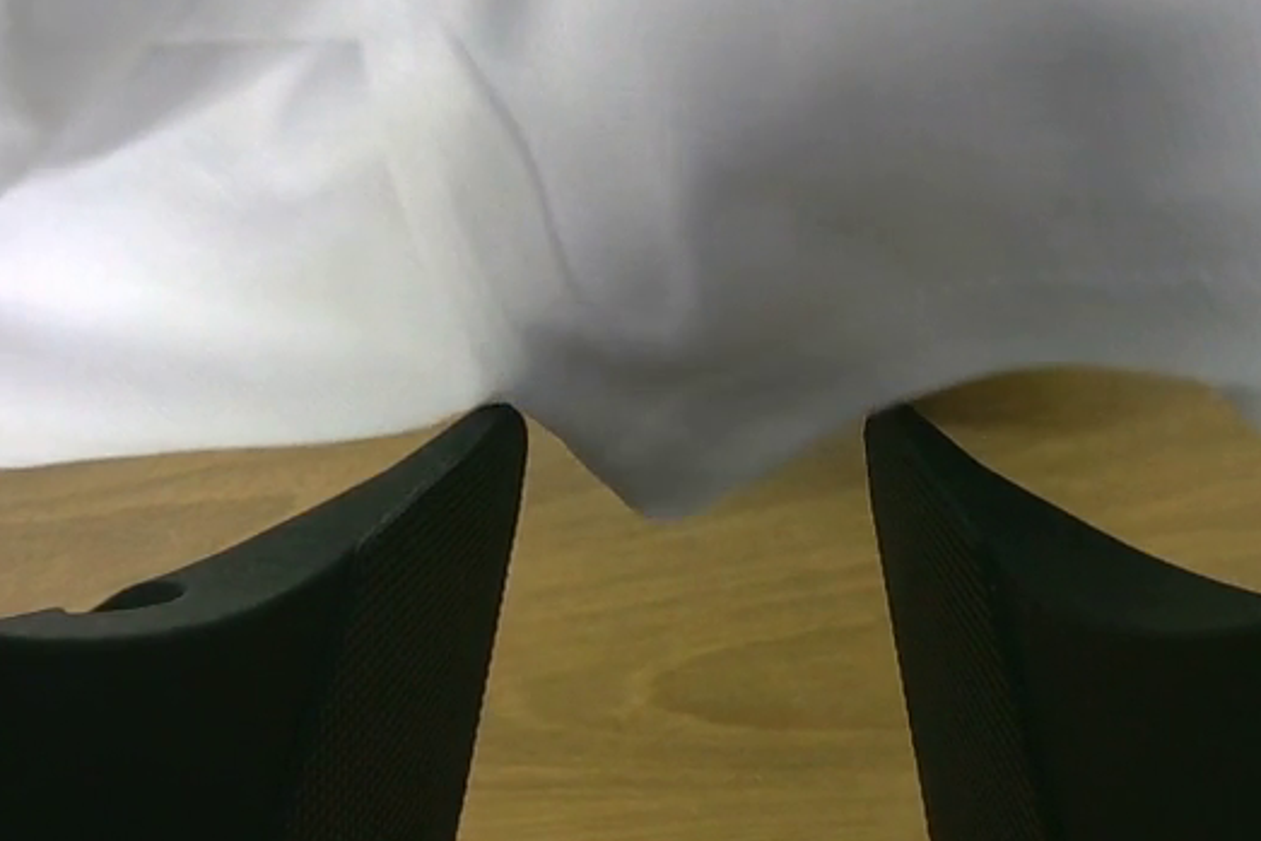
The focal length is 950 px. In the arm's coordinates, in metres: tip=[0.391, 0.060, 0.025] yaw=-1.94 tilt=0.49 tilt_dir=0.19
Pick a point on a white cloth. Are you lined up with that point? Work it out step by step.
White cloth: pixel (702, 85)
Going straight down, the gripper lands at: (689, 414)
Offset right in the image ≈ 0.009 m
Offset up in the image ≈ 0.057 m
Image right, in the arm's axes = (cos(yaw), sin(yaw)) = (cos(-1.94), sin(-1.94)) = (-0.361, -0.933)
Image up, in the arm's axes = (-sin(yaw), cos(yaw)) = (0.933, -0.361)
Move = offset right × image right + offset up × image up = 0.009 × (-0.361, -0.933) + 0.057 × (0.933, -0.361) = (0.050, -0.029) m
Target = tip + move = (0.391, 0.060) + (0.050, -0.029) = (0.441, 0.031) m
Distance to move = √(0.050² + (-0.029)²) = 0.058 m
Lined up (within 0.02 m)? 0.058 ≥ 0.02, so no
